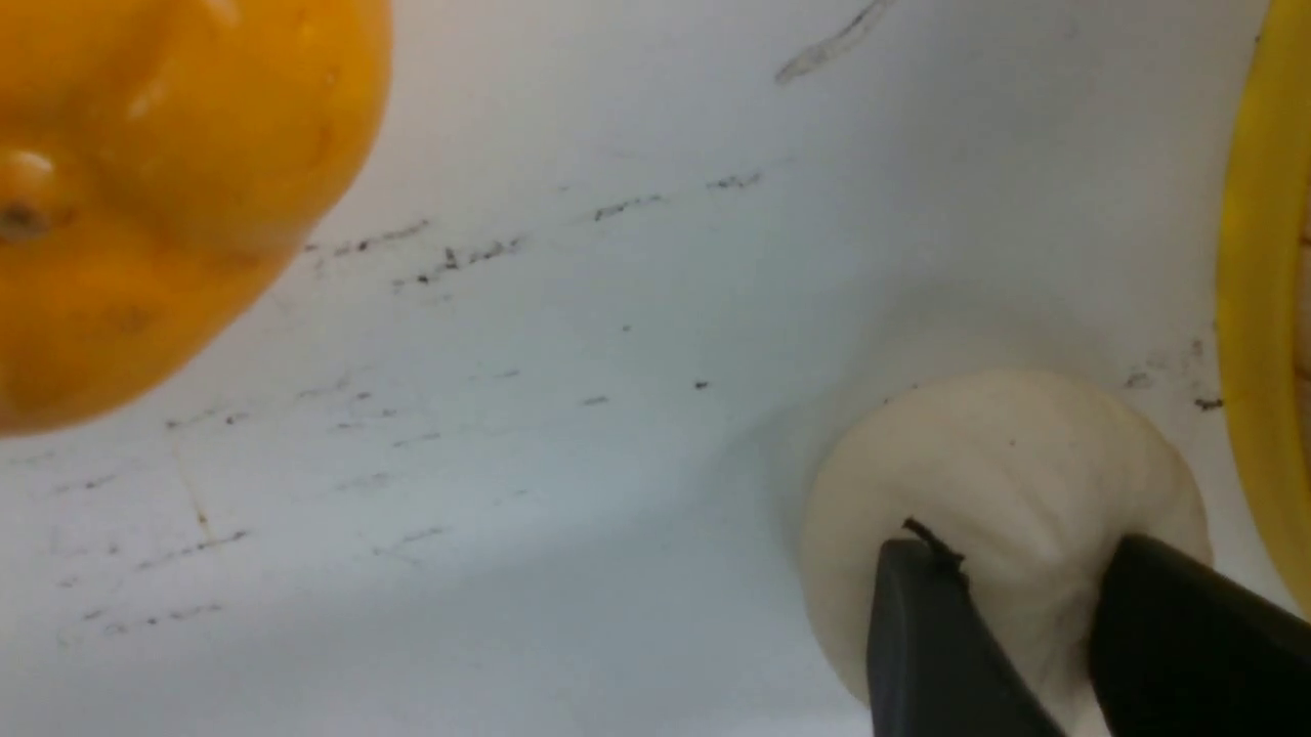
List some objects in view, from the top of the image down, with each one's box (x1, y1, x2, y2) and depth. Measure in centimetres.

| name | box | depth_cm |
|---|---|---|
| orange pumpkin | [0, 0, 390, 435] | 7.5 |
| yellow bowl | [1217, 0, 1311, 613] | 12.6 |

